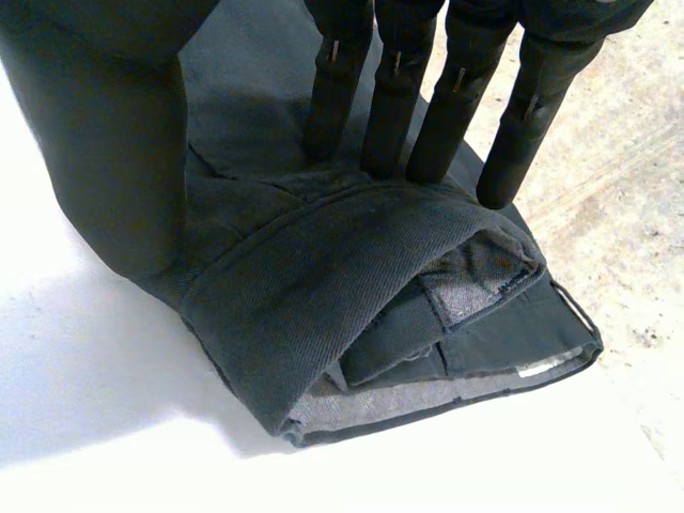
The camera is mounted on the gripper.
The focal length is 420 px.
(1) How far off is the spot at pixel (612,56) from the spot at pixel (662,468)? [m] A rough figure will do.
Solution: about 0.55 m
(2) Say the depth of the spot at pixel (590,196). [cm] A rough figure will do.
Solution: about 61 cm
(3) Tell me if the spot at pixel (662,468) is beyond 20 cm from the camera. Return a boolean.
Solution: true
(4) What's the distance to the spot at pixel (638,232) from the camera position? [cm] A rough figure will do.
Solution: about 57 cm
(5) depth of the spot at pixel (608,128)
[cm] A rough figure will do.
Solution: about 60 cm
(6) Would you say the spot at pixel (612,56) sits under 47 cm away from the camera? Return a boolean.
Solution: false
